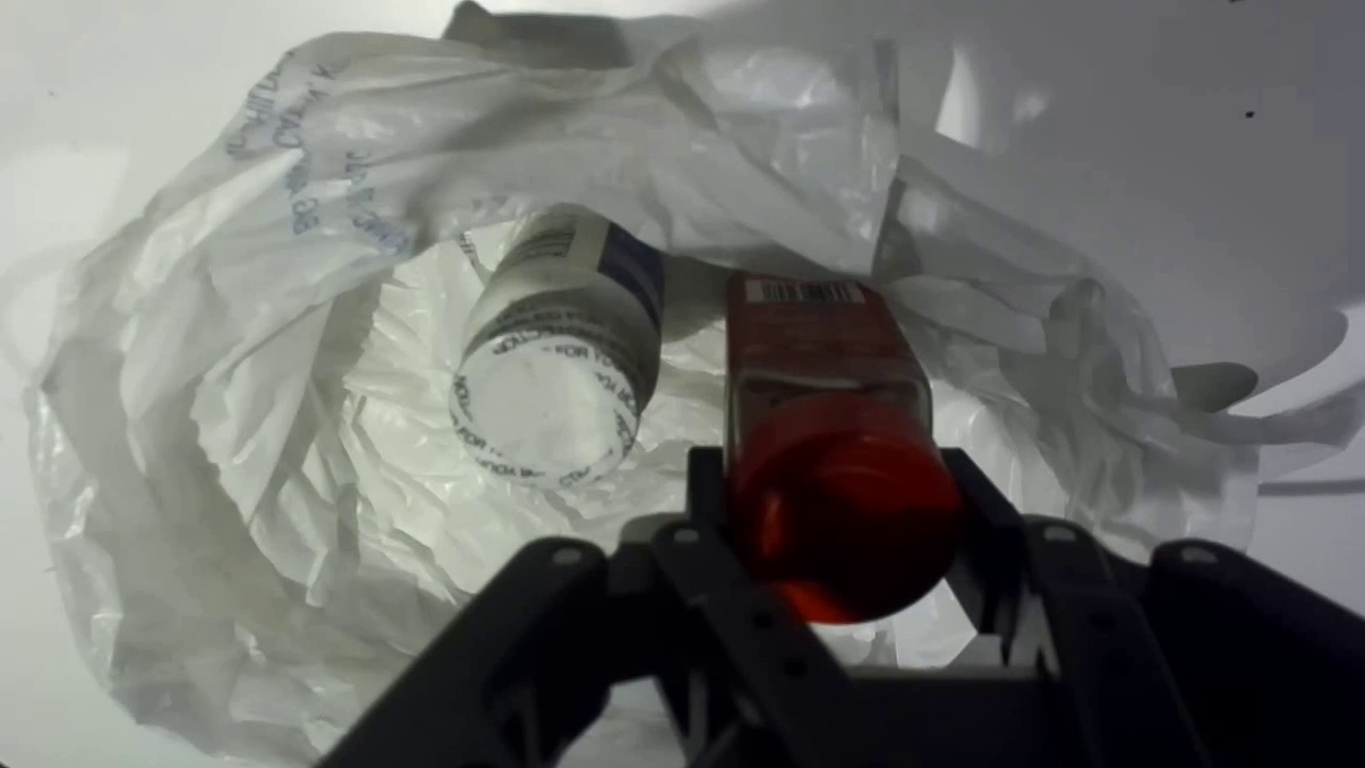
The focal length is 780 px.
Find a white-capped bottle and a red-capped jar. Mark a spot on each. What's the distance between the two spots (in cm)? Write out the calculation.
White-capped bottle: at (549, 384), depth: about 16.1 cm
Red-capped jar: at (833, 427), depth: about 14.2 cm
Offset across the image: about 5.5 cm
Depth offset = 16.1 - 14.2 = 1.9 cm
Straight-line distance = sqrt(offset across the image^2 + depth offset^2) = sqrt(5.5^2 + 1.9^2) = 5.8 cm
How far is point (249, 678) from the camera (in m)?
0.254
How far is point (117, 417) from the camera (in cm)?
20.4
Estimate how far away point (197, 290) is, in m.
0.179
